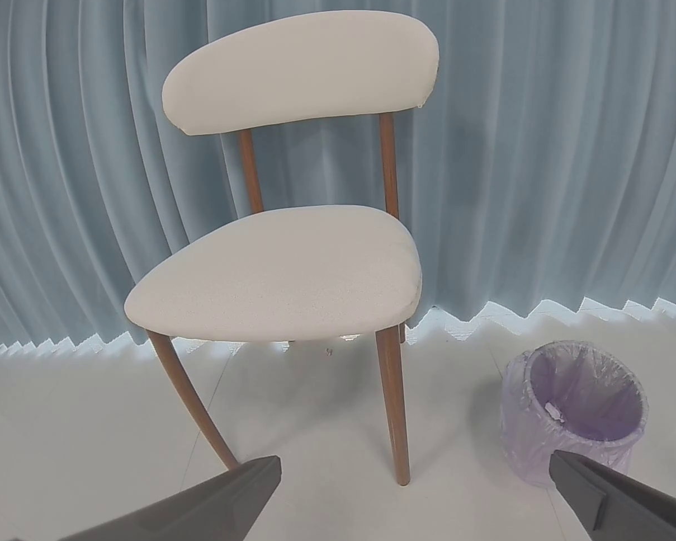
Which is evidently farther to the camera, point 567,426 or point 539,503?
point 567,426

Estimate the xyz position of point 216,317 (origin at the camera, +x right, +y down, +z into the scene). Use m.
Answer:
(-0.131, 0.046, 0.305)

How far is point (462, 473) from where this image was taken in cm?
48.9

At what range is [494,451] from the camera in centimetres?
50.8

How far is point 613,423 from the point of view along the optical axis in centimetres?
36.5

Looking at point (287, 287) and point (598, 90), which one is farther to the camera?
point (598, 90)

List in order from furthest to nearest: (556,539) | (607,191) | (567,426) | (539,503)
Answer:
1. (607,191)
2. (567,426)
3. (539,503)
4. (556,539)

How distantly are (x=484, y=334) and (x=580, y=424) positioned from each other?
433 millimetres

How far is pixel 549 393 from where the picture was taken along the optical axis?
1.535ft

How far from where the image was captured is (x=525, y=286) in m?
0.79

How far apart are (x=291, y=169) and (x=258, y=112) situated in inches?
8.28

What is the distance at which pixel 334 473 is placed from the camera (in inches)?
22.50

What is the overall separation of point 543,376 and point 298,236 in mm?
536

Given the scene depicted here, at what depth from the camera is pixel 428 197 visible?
2.285 feet

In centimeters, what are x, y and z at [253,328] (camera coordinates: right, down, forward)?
(-8.4, 5.5, 28.4)

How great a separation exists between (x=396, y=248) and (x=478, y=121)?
0.47 metres

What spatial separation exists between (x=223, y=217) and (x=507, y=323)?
0.94 meters

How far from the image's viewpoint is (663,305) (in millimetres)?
670

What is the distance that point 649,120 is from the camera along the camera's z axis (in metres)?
0.46

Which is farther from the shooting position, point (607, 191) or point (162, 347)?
point (607, 191)

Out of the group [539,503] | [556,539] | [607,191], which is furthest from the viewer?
[607,191]

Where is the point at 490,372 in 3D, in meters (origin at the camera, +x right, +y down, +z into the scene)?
(0.427, 0.287, 0.707)

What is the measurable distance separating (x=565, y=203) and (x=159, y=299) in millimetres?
910
